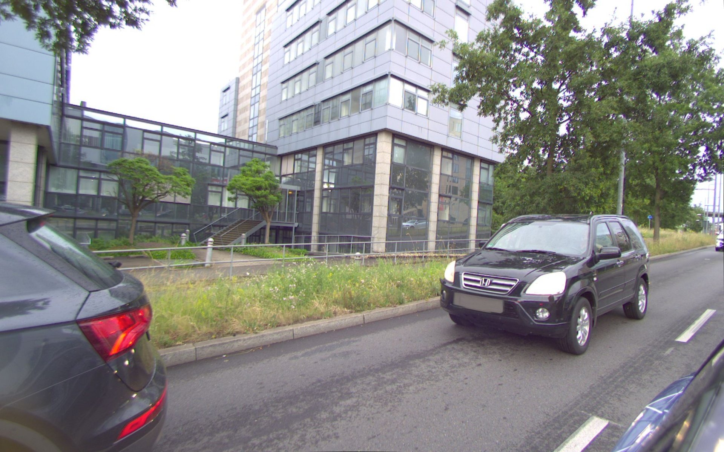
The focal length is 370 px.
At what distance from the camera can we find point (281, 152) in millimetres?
34633

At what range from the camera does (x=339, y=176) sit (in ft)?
92.1

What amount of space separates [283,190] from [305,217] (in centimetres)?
379

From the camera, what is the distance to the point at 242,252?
80.4 feet

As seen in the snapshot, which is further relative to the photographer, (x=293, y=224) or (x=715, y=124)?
(x=293, y=224)

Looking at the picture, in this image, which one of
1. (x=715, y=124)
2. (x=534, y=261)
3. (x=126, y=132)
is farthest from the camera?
(x=126, y=132)

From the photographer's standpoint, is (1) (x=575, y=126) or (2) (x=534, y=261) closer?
(2) (x=534, y=261)

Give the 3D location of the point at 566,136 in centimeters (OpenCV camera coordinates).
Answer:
(735, -289, 1317)

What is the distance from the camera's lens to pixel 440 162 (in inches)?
1078

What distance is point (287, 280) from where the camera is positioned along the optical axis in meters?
6.52

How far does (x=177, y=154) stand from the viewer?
35.6 m

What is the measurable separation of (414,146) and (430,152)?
5.58 ft

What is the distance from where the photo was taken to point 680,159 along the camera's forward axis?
819 inches

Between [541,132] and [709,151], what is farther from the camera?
[709,151]

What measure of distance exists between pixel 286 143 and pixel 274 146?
6.54ft

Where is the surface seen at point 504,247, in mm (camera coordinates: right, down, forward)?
(2198, 374, 5584)

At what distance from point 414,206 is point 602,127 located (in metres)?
15.2

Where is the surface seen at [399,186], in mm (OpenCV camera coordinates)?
(2799, -2267, 24907)

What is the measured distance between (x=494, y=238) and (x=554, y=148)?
9327mm

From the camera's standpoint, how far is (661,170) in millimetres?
22751

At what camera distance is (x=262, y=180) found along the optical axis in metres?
25.4

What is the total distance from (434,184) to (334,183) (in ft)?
24.8

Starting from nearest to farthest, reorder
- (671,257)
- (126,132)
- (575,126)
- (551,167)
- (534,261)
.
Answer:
(534,261) → (575,126) → (551,167) → (671,257) → (126,132)
